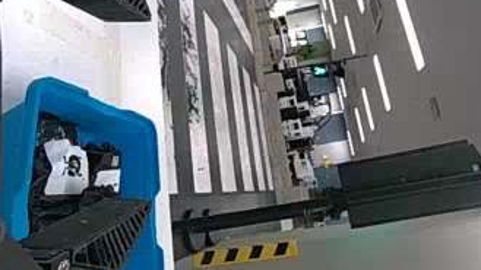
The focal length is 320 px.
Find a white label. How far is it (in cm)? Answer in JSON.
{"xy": [69, 178], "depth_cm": 35.8}
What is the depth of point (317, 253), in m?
2.229
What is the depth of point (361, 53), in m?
7.058
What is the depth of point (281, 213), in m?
1.641
